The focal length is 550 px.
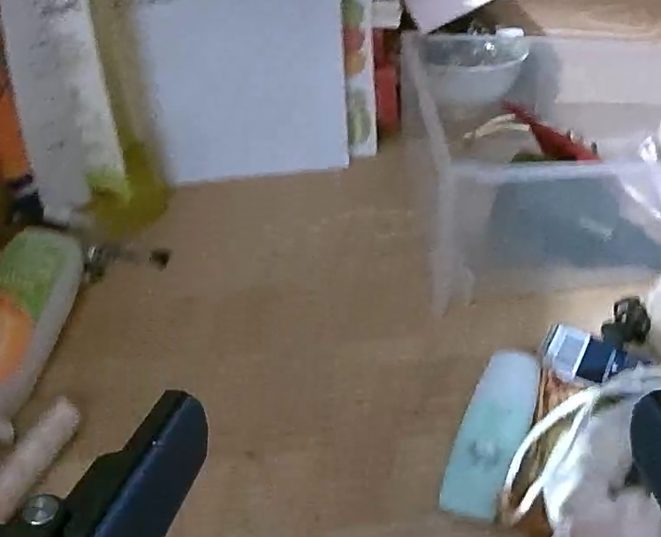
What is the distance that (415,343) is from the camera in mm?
232

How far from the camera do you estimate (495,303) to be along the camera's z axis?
0.799 feet

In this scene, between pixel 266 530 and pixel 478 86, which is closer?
pixel 266 530

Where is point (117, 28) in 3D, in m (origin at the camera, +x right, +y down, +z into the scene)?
(-0.126, -0.133, 0.273)

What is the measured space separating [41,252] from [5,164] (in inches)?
3.57

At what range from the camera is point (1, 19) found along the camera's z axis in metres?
0.260

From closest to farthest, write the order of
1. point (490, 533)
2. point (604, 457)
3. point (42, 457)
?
point (604, 457)
point (490, 533)
point (42, 457)

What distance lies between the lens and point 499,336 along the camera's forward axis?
0.751ft

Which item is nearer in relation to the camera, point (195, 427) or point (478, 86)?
point (195, 427)

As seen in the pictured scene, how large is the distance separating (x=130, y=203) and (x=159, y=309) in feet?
0.252

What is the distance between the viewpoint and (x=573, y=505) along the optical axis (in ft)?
0.436

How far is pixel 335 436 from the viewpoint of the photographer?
0.202m

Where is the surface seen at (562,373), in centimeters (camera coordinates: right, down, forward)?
(9.3, 4.3, 20.3)

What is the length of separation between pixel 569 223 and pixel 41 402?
249 millimetres

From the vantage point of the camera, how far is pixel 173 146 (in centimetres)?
32.6

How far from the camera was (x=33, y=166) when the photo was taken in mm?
306

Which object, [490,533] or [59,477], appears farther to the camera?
[59,477]

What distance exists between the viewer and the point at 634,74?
31.2cm

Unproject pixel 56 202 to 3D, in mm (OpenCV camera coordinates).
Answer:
(-179, -40, 318)

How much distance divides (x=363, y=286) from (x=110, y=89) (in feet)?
0.566

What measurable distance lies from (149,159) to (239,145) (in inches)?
2.24

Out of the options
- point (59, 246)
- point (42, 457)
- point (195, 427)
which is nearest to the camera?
point (195, 427)

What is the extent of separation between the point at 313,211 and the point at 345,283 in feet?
0.210
